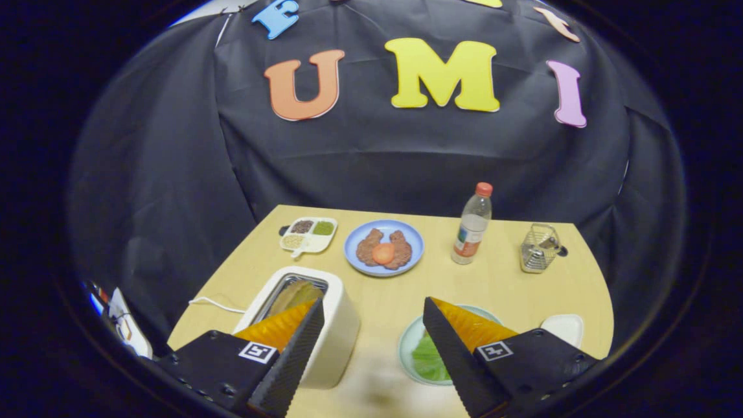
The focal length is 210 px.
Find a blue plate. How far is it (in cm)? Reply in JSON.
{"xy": [387, 225], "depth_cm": 60.7}
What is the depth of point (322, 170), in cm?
76.0
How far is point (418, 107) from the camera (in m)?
0.581
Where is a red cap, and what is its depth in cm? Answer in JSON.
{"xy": [482, 186], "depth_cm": 36.2}
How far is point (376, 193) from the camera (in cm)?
78.4
